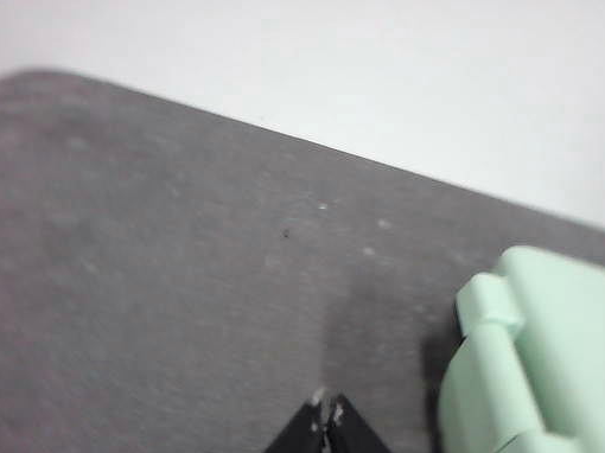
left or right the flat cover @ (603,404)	right
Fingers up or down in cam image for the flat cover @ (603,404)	down
